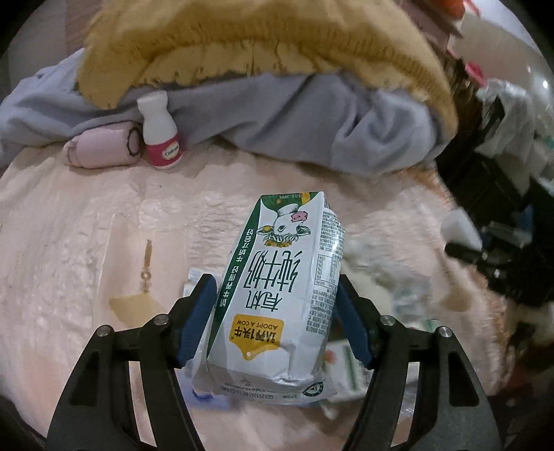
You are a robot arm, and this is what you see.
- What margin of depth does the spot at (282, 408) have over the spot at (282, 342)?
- 55mm behind.
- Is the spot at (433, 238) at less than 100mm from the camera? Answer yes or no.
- No.
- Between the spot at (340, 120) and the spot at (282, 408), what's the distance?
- It's about 304mm.
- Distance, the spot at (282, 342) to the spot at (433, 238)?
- Close to 292mm.
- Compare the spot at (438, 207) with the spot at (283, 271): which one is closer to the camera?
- Closer: the spot at (283, 271)
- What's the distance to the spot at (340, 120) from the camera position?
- 223mm from the camera.
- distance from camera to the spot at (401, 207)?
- The camera is 279mm from the spot at (401, 207).
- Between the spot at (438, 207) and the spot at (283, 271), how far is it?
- approx 331mm
